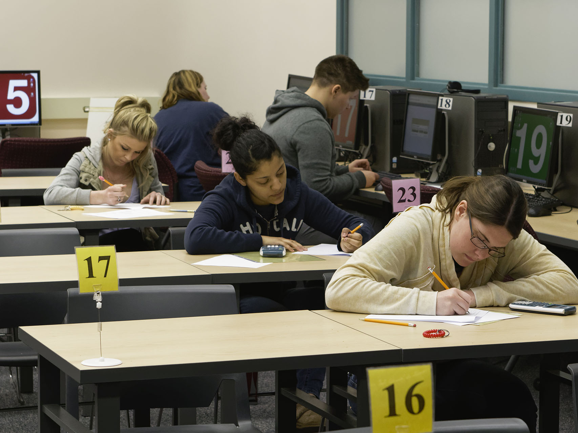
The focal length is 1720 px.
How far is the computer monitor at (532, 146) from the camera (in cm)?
807.8
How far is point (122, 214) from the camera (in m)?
7.586
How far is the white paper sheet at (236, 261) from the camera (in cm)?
571.1
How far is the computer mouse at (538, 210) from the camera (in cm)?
753.5
